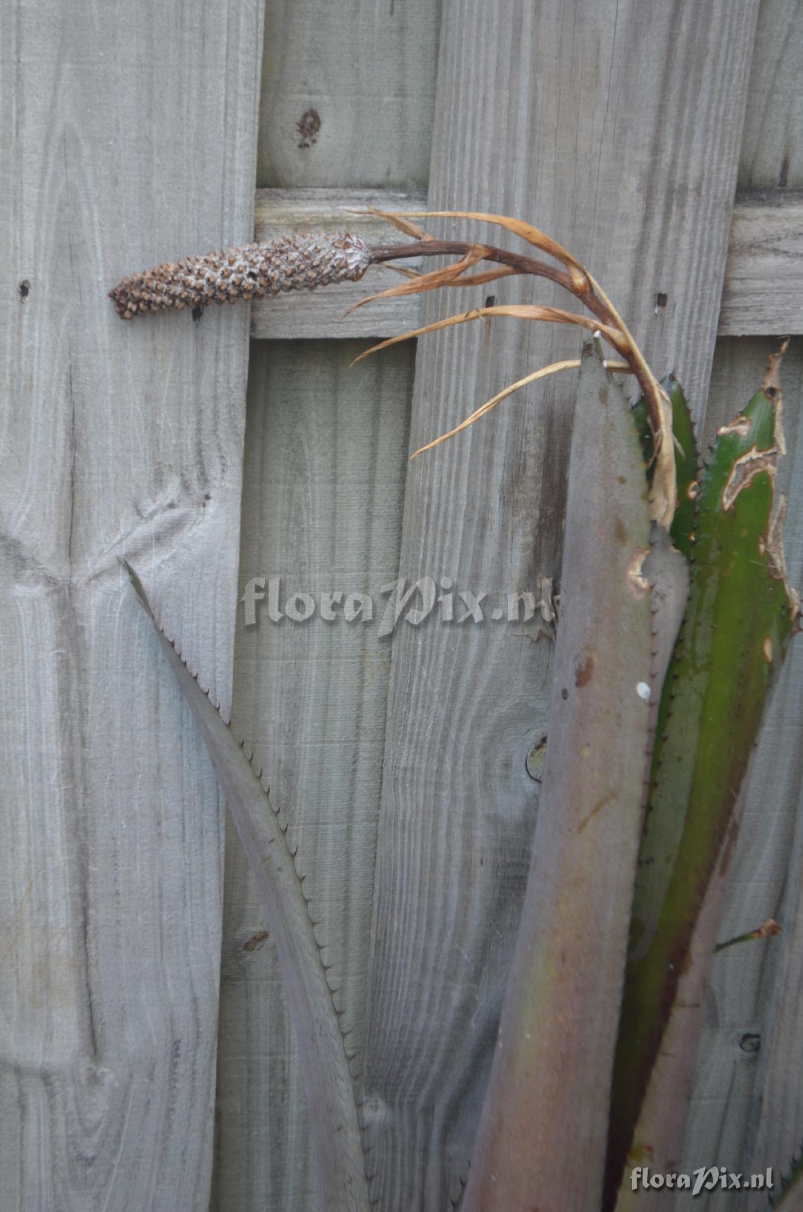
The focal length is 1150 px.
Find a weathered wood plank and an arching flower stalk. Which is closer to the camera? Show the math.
Weathered wood plank: pixel (346, 293), depth ≈ 58.6 cm
Arching flower stalk: pixel (352, 265), depth ≈ 52.0 cm
Depths: 52.0 < 58.6
Closer: arching flower stalk
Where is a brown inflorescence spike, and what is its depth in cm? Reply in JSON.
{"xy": [245, 273], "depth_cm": 52.7}
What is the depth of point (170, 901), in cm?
63.4
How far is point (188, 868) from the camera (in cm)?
63.3
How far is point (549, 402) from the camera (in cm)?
61.1
